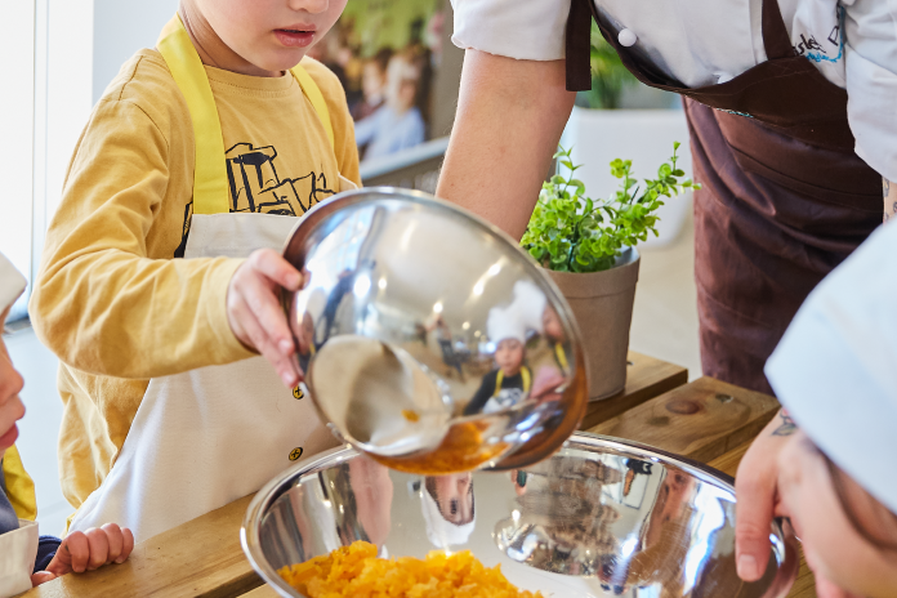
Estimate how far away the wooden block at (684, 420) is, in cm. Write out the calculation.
Edges: (588, 430), (780, 406)
Real size ≈ 18.2 cm
Size in the image = √((780 − 588)² + (430 − 406)²) = 193 px
Focal length ≈ 1390 px
Distance = focal length × real size ÷ size in the image = 1390 × 18.2 ÷ 193 = 131.1 cm
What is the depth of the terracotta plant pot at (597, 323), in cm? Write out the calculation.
Edges: (558, 270), (597, 400)
Real size ≈ 13.1 cm
Size in the image = √((597 − 558)² + (400 − 270)²) = 136 px
Distance = focal length × real size ÷ size in the image = 1390 × 13.1 ÷ 136 = 133.9 cm
